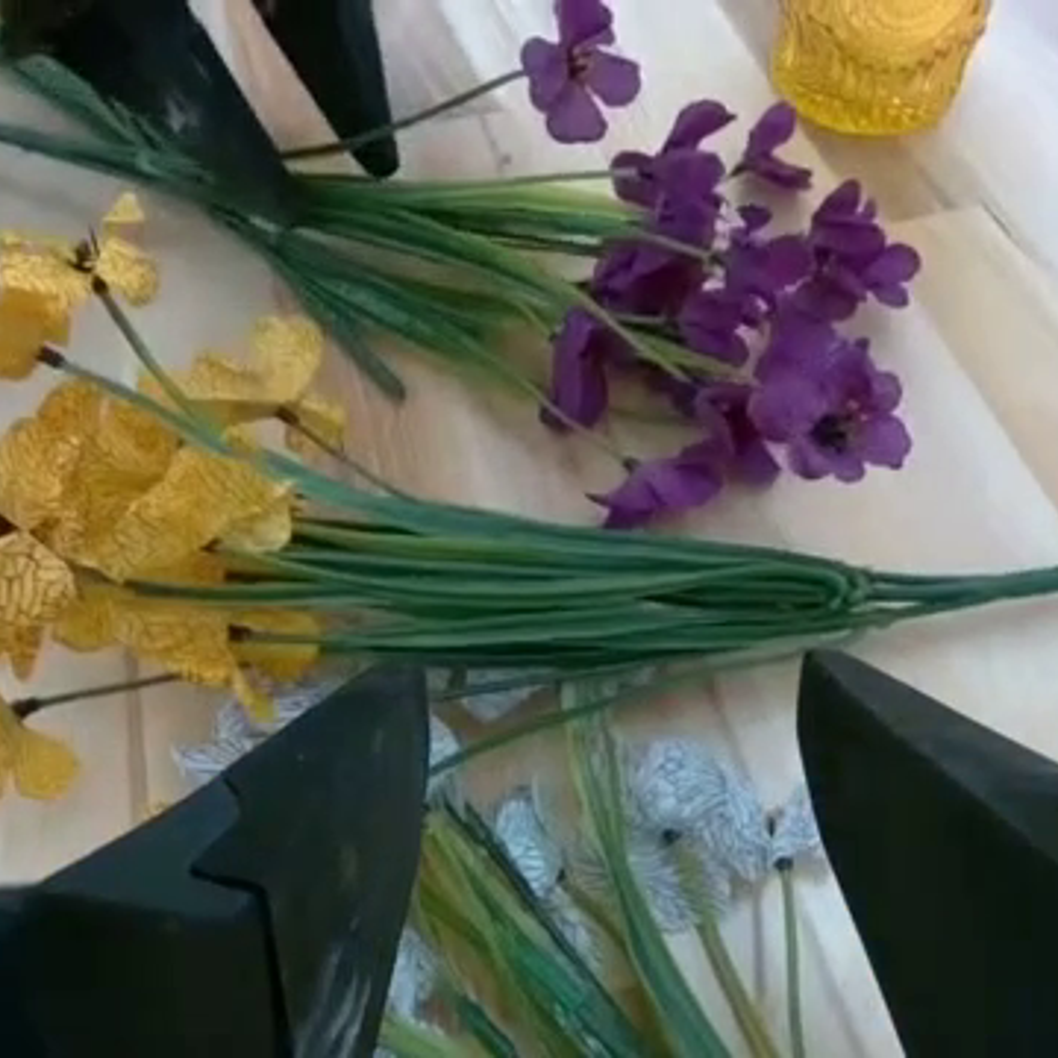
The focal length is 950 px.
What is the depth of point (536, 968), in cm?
17.4
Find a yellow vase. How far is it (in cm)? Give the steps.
Pixel: (871, 54)
Edges: (774, 67), (965, 67)
Size in pixels = 965 - 774 = 191 px
Actual size: about 6.0 cm
Depth = focal length * actual size / size in pixels = 950 * 6.0 / 191 = 29.8 cm
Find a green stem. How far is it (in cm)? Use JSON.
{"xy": [492, 86], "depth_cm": 31.0}
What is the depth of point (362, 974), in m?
0.078
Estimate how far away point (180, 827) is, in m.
0.065
